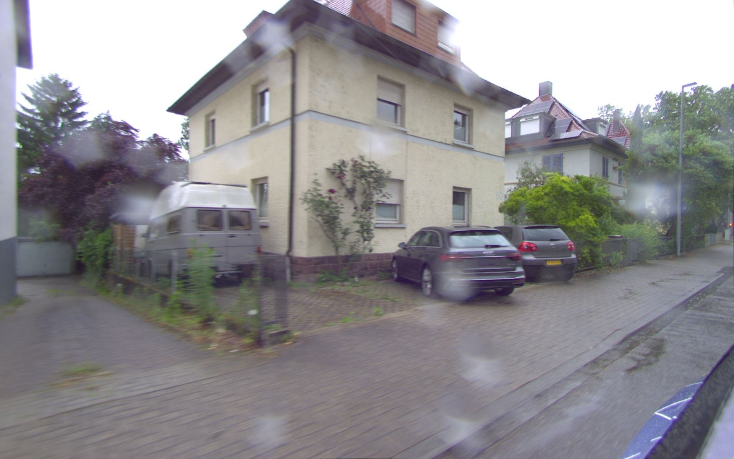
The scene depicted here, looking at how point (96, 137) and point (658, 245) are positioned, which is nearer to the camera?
point (658, 245)

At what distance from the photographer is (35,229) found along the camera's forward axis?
20475 millimetres

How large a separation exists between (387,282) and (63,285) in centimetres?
1658

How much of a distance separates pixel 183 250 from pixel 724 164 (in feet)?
83.1

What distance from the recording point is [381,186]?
32.9 feet

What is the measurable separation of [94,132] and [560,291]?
2690 centimetres

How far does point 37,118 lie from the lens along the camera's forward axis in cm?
3555

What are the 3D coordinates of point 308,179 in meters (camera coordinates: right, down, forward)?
(-1.34, -1.09, 9.51)

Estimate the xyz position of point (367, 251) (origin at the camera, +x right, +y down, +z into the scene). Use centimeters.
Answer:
(16, 71, 1079)

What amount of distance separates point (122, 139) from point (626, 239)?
2425cm

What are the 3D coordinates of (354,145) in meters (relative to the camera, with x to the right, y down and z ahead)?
(-0.21, -2.12, 10.45)

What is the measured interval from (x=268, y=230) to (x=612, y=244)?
11.3 meters

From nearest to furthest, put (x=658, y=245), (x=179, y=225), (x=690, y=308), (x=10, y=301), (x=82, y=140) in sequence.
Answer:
(x=690, y=308), (x=179, y=225), (x=10, y=301), (x=658, y=245), (x=82, y=140)

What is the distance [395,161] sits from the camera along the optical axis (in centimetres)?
1148

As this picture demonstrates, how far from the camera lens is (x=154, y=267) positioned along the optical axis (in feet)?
29.8

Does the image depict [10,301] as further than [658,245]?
No

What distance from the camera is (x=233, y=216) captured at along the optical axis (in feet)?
36.5

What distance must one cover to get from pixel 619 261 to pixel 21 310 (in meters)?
18.4

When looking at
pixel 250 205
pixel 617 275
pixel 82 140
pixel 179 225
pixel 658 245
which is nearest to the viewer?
pixel 179 225

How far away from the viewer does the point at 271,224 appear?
36.1 ft

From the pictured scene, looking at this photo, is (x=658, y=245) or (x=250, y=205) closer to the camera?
(x=250, y=205)

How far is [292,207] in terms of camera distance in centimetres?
1000

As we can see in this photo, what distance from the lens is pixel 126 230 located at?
47.3ft
